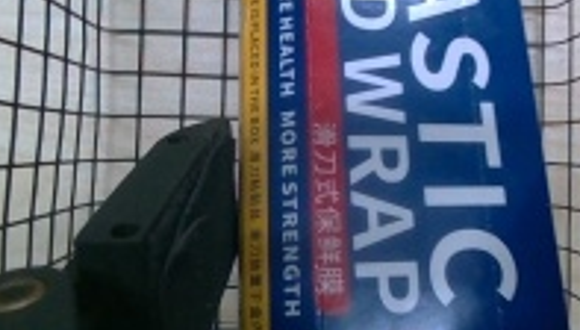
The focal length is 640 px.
Operator: closest to cam between the surface at column 69, row 246 and the plastic wrap box at column 404, row 137?
[A] the surface at column 69, row 246 [B] the plastic wrap box at column 404, row 137
Robot: [B] the plastic wrap box at column 404, row 137
Operator: Check whether the distance from the camera to the surface at column 92, row 45 exceeds 3.8 inches.
[A] Yes [B] No
Robot: [A] Yes
Operator: Check which of the surface at column 128, row 134 and the surface at column 401, row 92 is farther from the camera.
[A] the surface at column 128, row 134 [B] the surface at column 401, row 92
Robot: [A] the surface at column 128, row 134
Operator: Distance of the surface at column 575, row 251 from camera < 12 inches?
[A] Yes [B] No
Robot: [A] Yes
Operator: From the camera's point of view, is the surface at column 552, row 69 more than 10 inches away?
[A] Yes [B] No
Robot: [B] No
Operator: Is the surface at column 22, row 119 in excess of 10 inches from the lens?
[A] Yes [B] No
Robot: [B] No
Operator: How far apart, point to point, are the plastic wrap box at column 404, row 137 and the surface at column 575, row 251?
[A] 32.0 inches [B] 18.0 inches [C] 5.7 inches [D] 10.1 inches
Robot: [C] 5.7 inches
